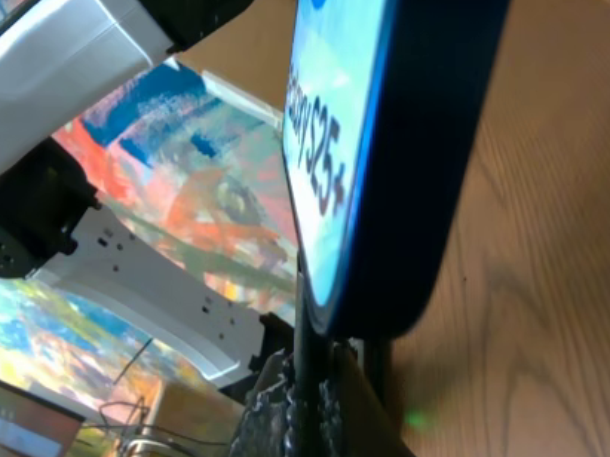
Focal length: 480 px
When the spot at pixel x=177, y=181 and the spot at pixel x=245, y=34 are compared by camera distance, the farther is the spot at pixel x=177, y=181.
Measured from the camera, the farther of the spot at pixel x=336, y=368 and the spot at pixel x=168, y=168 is the spot at pixel x=168, y=168.
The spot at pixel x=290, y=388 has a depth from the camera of 81 mm.
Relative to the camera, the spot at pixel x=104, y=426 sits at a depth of 1596 mm.
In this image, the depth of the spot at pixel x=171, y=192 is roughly 1049 mm.
